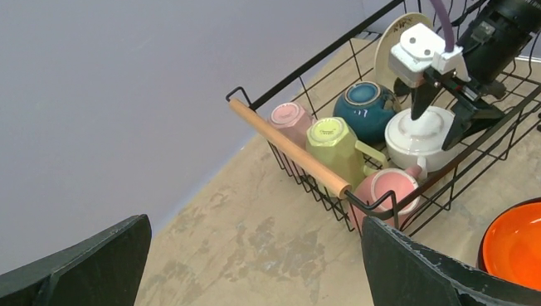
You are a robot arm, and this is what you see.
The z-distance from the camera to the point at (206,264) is 0.597 meters.
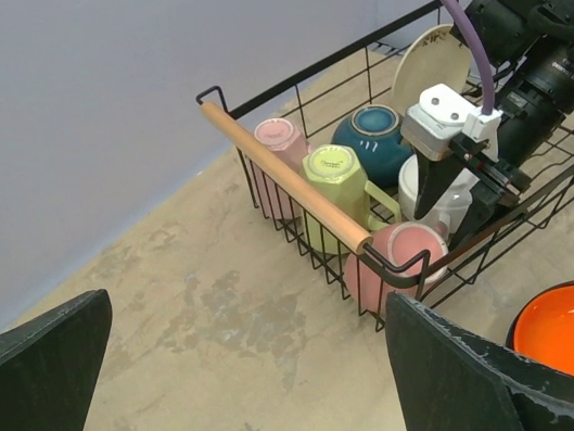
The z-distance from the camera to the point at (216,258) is 0.611 meters.
